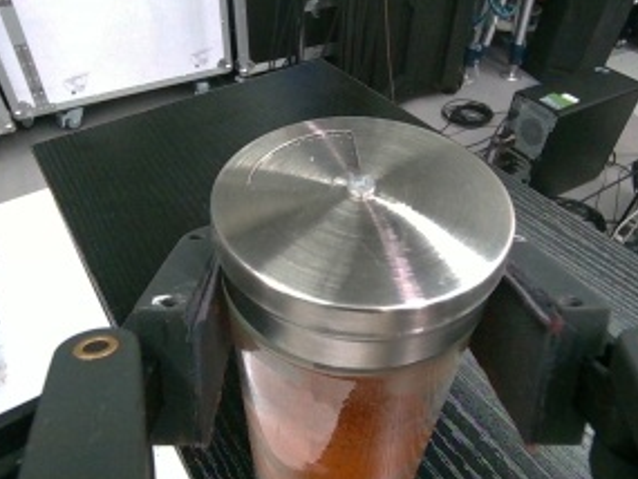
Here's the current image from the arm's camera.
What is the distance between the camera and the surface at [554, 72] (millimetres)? 2192
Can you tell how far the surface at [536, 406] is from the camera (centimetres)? 7.3
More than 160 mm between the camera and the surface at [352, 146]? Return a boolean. False
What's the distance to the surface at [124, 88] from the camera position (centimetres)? 184.7
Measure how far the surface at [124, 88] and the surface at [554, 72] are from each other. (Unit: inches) 72.6
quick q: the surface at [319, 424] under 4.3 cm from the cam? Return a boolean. False
